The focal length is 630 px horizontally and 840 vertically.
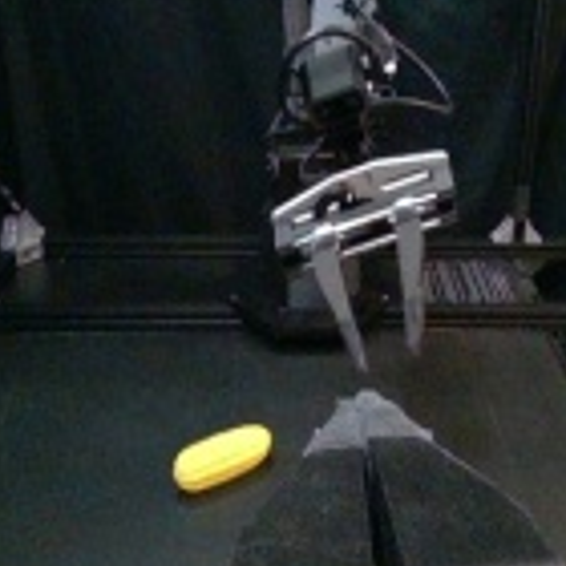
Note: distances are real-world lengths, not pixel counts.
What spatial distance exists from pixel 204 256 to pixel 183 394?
1.023 feet

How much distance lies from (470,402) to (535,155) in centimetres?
47.6

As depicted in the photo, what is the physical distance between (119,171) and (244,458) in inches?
23.96

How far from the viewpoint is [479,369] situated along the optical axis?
0.746 m

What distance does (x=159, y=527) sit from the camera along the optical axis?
59.1cm

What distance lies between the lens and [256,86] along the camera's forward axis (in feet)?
3.428

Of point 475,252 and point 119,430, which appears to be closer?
point 119,430

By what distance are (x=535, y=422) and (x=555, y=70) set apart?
1.794ft

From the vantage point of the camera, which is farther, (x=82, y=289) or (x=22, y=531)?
(x=82, y=289)

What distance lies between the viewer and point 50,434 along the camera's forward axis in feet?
2.356

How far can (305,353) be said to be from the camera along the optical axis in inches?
31.08

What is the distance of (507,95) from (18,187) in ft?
2.682

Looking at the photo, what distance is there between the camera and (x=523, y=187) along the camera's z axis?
1035 mm

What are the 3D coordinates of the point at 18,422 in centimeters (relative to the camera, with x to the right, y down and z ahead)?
(-29.9, 11.9, 74.2)

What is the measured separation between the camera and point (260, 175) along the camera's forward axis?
1.085 m

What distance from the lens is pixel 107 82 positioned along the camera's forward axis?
1065 millimetres

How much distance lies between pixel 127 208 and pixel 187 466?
58.8 centimetres

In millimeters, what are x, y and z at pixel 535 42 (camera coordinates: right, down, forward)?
(404, -288, 980)

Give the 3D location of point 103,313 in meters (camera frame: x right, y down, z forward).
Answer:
(-0.246, 0.032, 0.895)

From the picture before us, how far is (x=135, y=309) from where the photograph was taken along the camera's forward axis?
0.899m

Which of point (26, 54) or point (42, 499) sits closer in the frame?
point (42, 499)
